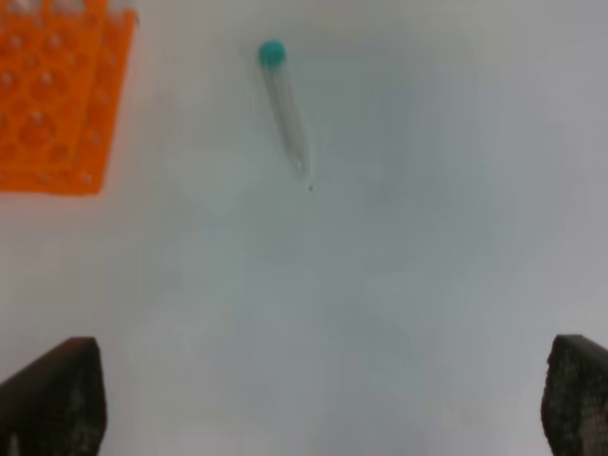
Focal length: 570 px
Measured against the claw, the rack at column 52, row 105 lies left.
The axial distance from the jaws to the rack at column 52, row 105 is 12.4 inches.
